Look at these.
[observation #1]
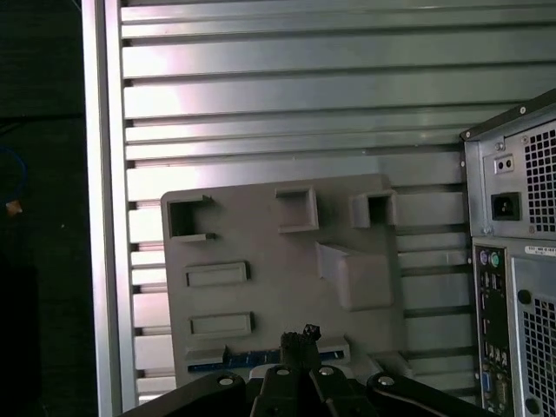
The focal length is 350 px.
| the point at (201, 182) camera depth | 13 inches. |
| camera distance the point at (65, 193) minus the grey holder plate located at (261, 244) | 32 inches. |
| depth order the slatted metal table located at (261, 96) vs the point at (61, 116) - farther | The point at (61, 116). |
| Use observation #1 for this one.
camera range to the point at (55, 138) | 45 inches. |
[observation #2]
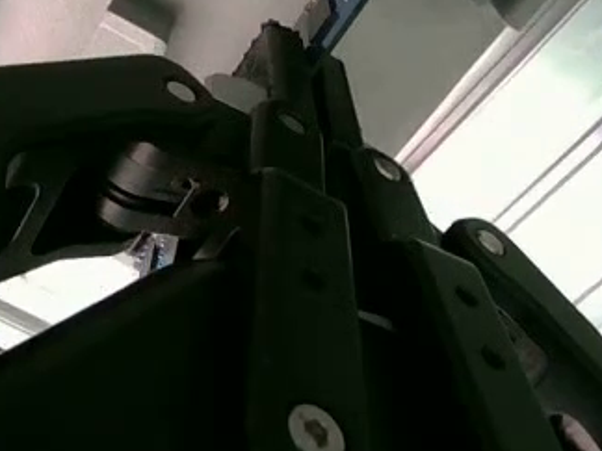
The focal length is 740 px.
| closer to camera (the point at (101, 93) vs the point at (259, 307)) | The point at (259, 307). |
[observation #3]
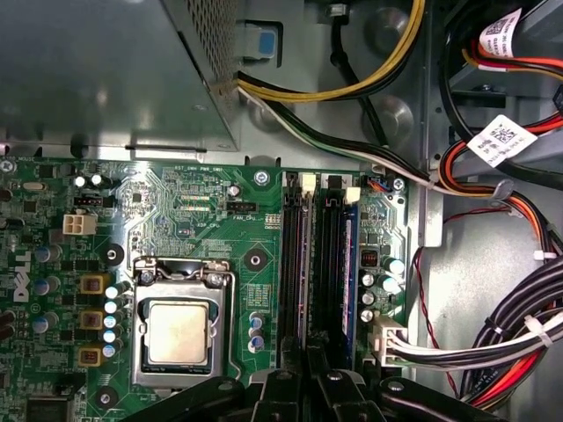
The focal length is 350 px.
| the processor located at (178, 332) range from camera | 7 inches. |
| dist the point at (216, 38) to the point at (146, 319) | 5 inches. |
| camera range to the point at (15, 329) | 7 inches. |
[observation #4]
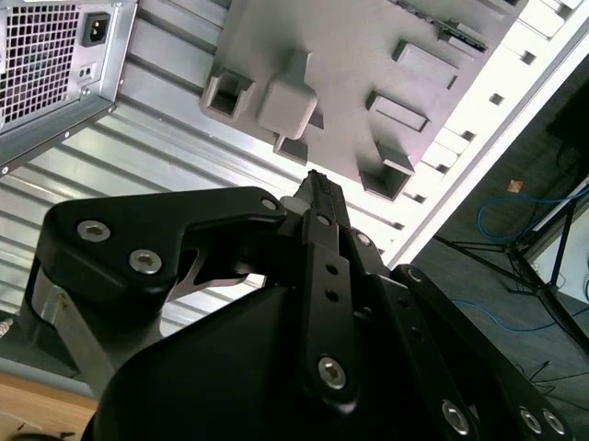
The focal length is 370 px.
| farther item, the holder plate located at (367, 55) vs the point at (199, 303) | The point at (199, 303). |
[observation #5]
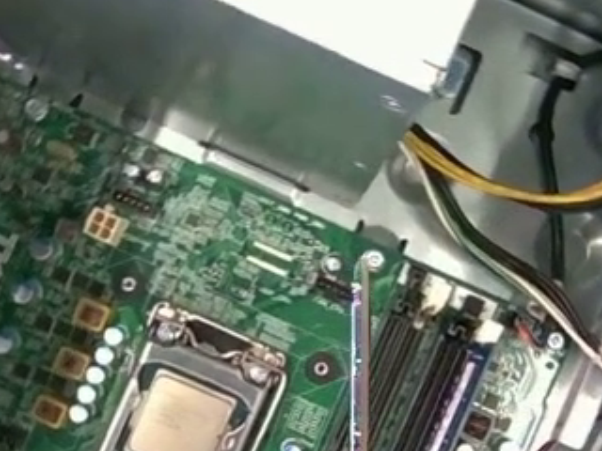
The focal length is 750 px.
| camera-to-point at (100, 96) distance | 11 inches. |
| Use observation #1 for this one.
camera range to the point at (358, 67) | 13 inches. |
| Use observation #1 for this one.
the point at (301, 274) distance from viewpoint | 13 inches. |
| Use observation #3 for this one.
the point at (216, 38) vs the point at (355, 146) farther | The point at (355, 146). |
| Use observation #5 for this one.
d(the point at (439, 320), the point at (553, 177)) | 3 inches. |
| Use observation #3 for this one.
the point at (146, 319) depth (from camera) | 7 inches. |
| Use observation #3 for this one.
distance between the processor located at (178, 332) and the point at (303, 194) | 4 inches. |
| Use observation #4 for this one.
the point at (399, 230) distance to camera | 16 inches. |
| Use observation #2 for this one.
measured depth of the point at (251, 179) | 4 inches. |
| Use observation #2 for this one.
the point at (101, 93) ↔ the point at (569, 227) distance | 7 inches. |
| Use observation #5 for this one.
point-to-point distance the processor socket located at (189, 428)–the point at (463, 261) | 5 inches. |
